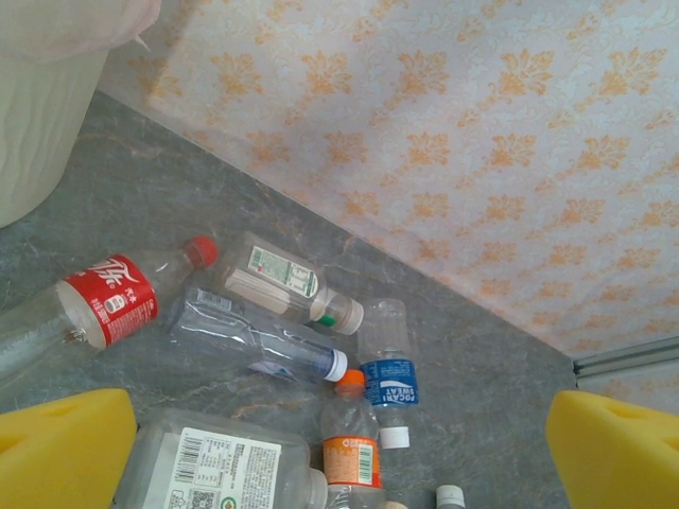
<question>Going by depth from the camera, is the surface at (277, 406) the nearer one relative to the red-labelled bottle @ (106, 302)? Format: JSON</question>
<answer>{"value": false}</answer>
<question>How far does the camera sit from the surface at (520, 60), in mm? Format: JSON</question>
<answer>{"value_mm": 385}</answer>
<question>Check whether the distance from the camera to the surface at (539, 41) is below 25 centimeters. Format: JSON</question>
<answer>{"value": false}</answer>
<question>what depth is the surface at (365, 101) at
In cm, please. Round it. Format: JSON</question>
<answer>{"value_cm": 44}</answer>
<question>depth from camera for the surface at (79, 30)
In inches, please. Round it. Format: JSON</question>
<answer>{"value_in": 7}</answer>
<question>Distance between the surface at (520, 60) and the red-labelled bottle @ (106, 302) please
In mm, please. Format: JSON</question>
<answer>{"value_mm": 411}</answer>
